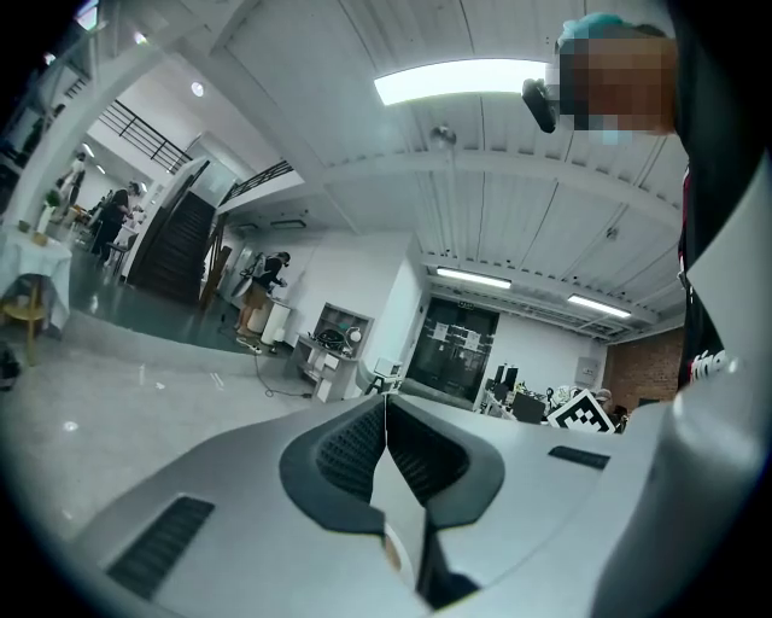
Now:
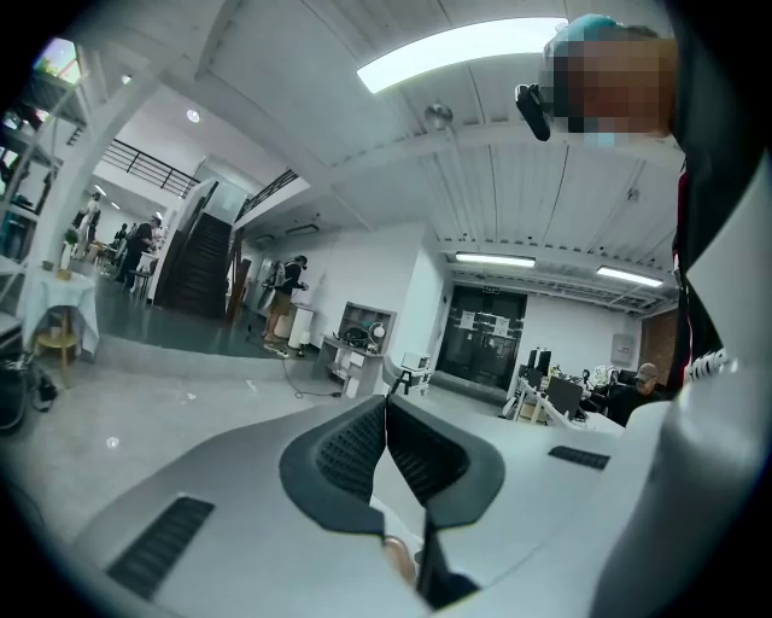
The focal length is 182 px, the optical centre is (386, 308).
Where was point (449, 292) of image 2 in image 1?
[426, 303]
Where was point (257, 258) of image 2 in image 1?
[237, 246]
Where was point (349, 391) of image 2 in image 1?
[320, 393]
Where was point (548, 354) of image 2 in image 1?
[515, 370]
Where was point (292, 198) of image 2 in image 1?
[283, 191]
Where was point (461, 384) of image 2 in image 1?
[430, 393]
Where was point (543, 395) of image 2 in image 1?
[508, 408]
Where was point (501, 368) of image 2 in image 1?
[469, 380]
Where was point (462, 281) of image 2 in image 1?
[439, 294]
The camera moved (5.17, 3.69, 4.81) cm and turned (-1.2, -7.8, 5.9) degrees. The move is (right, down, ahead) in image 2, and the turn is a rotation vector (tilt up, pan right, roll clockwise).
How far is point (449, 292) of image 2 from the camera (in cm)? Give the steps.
Match in image 1: (426, 303)
Lens distortion: small
Without the rotation = (426, 303) rotated by (1.2, 7.8, -5.9) degrees = (452, 293)
Disparity in x = 452 - 449 = 3 px, too small to triangulate
Estimated depth ~ 501.5 cm
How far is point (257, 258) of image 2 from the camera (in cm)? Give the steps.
Match in image 1: (237, 246)
Lens distortion: too large to triangulate
Estimated depth ~ 654.7 cm
